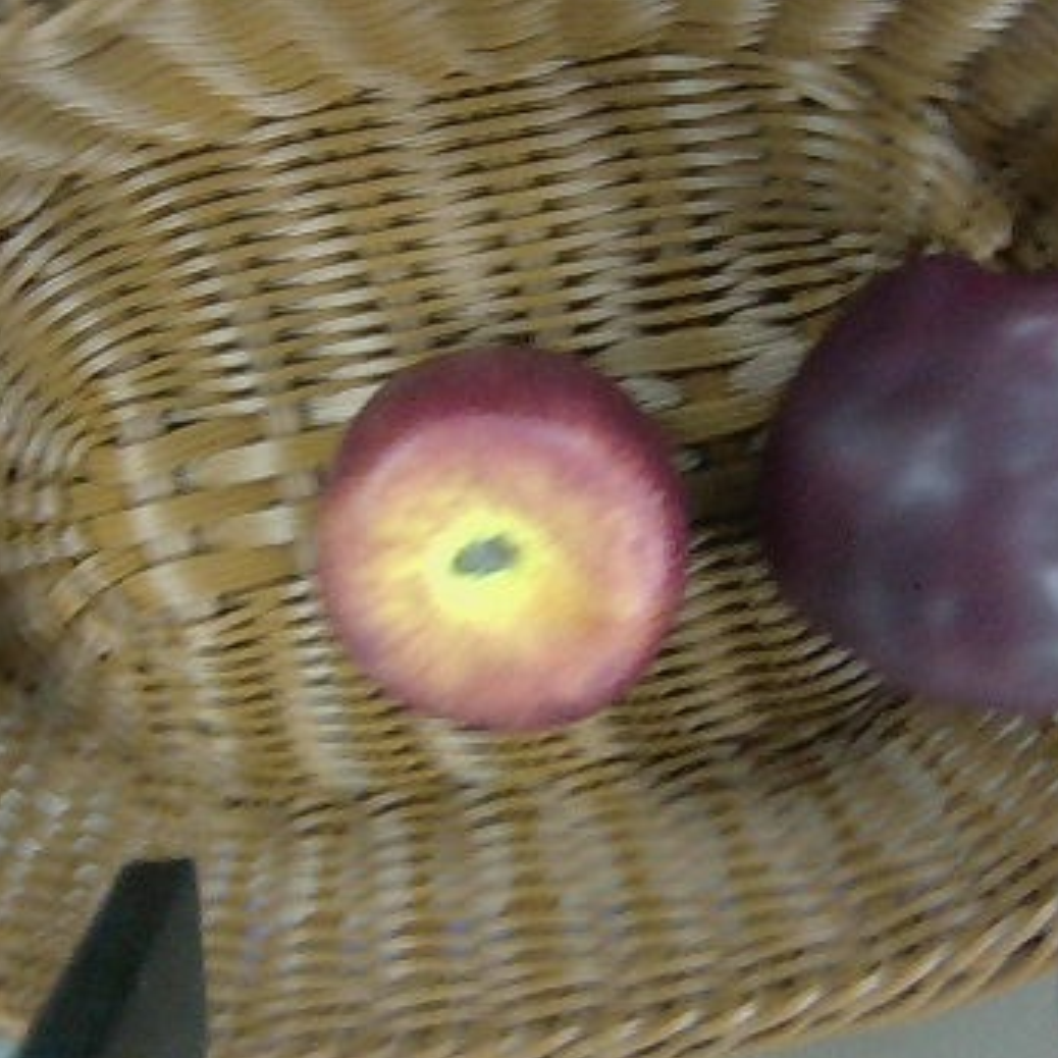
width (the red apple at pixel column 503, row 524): 6.7 cm
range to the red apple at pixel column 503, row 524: 25.3 cm
